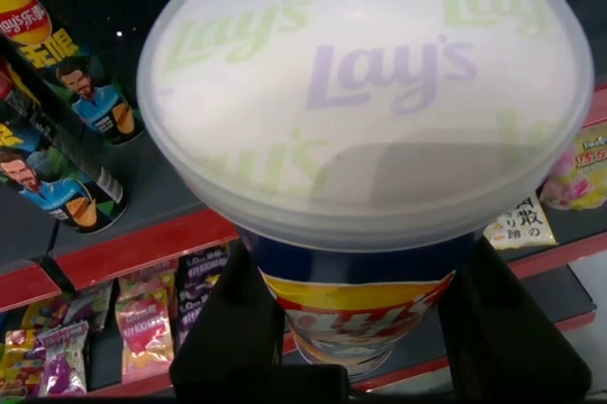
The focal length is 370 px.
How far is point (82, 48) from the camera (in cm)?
37.6
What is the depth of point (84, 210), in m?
0.346
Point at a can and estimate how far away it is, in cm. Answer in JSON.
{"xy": [71, 69], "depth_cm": 37.5}
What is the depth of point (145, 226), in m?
0.359
